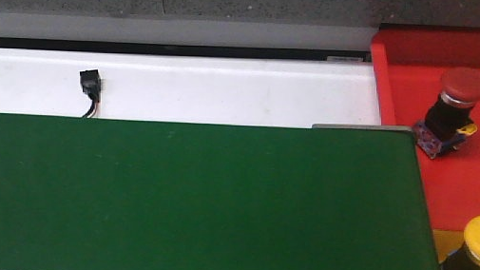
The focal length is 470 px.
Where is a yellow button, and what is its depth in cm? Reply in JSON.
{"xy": [476, 245], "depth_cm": 29.9}
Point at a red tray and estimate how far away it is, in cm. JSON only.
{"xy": [412, 72], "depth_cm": 50.0}
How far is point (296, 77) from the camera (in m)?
0.512
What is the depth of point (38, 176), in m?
0.364
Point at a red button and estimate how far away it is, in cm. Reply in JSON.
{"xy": [454, 91], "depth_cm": 37.7}
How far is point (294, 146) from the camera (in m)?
0.363
